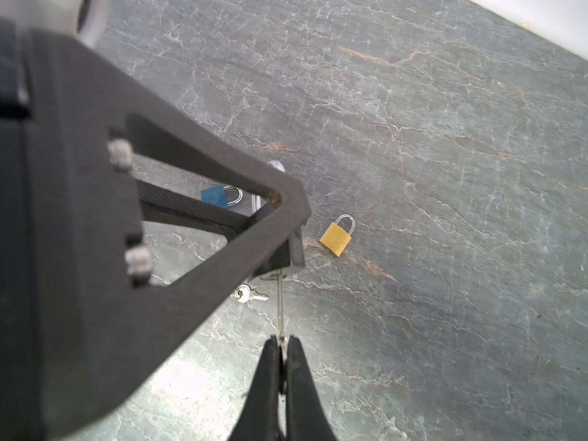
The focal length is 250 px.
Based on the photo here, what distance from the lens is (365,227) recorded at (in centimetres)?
27.0

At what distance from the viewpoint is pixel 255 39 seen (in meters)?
0.33

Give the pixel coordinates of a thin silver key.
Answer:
(280,301)

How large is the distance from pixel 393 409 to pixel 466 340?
0.306 ft

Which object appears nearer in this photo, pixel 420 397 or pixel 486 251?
pixel 420 397

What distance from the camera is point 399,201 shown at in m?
0.28

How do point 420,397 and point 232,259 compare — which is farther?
point 420,397

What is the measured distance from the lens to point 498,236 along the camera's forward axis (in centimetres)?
28.1

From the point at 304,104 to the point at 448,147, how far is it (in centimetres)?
17.8

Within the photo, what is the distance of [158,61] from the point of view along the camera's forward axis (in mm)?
305

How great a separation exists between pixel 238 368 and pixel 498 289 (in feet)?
0.88

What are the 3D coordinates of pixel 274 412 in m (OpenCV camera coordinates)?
(-0.005, 0.045, 0.063)

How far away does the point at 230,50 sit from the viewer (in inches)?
12.54

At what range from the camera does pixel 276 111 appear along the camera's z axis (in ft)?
0.98

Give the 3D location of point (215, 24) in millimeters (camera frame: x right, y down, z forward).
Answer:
(-109, -254, 328)

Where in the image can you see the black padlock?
[293, 250]

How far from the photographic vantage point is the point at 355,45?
0.34 meters

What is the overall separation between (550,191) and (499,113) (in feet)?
0.34

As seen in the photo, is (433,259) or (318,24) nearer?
(433,259)
